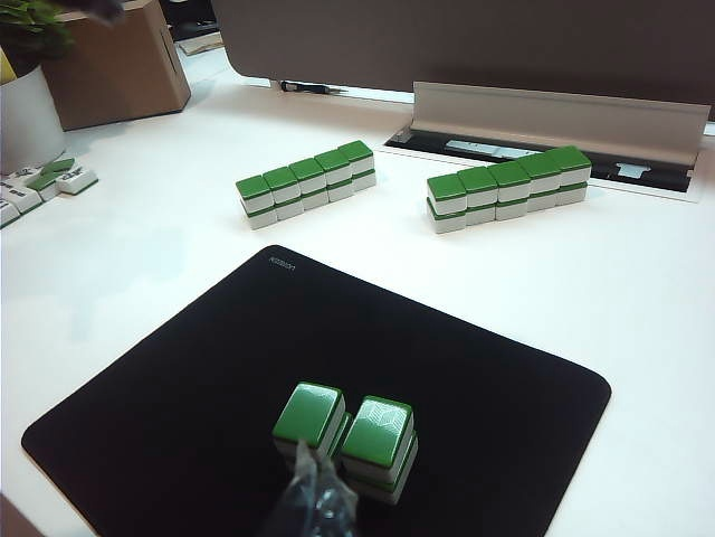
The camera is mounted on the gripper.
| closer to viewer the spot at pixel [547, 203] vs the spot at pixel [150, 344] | spot at pixel [150, 344] |
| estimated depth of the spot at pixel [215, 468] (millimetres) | 355 |
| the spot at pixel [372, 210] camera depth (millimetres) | 593 |
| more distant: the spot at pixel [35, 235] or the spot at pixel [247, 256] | spot at pixel [35, 235] |
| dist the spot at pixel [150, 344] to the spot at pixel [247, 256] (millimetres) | 139 |
